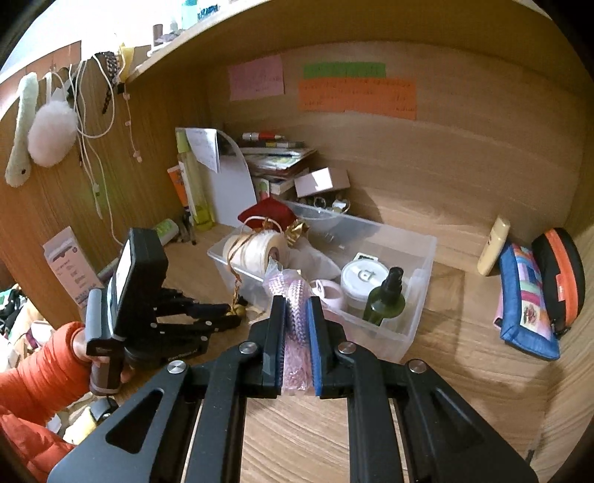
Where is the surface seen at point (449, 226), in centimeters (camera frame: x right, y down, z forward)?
(27.2, -3.6, 33.4)

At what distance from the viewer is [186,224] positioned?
48.6 centimetres

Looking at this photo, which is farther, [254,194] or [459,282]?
[254,194]

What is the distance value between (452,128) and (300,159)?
0.837 feet

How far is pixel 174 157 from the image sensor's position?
44.3 centimetres

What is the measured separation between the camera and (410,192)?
349 mm

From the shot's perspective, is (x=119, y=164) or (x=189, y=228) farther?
(x=189, y=228)

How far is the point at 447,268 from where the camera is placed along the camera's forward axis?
0.317m

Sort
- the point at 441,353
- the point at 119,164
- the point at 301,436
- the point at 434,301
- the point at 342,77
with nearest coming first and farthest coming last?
the point at 301,436 < the point at 441,353 < the point at 434,301 < the point at 342,77 < the point at 119,164

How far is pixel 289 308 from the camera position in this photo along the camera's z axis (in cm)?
11.6

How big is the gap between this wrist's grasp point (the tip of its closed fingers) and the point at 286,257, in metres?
0.171

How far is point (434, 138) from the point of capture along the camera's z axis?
27.4 centimetres

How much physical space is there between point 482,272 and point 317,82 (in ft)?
1.409

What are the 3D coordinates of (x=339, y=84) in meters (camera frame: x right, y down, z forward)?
(0.076, -0.269, 0.306)

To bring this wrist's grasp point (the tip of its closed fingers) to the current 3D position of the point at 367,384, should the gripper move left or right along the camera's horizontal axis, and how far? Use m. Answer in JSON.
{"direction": "right", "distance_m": 0.021}

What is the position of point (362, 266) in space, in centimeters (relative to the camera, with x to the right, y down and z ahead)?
(9.2, 2.6, 29.4)

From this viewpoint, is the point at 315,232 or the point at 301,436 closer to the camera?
the point at 301,436

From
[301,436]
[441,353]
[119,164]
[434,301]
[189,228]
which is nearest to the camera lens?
[301,436]

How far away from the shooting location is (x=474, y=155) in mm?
246

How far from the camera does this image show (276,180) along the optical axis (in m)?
0.383

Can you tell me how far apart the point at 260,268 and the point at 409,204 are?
0.924 feet

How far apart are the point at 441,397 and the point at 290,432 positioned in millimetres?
185

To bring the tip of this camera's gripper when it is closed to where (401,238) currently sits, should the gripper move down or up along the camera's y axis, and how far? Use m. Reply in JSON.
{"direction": "up", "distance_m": 0.049}

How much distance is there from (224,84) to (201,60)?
93mm

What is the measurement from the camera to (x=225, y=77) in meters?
0.399

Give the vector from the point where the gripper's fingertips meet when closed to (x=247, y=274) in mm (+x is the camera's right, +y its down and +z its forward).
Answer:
(-51, -6, 119)

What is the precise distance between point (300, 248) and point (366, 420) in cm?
28.8
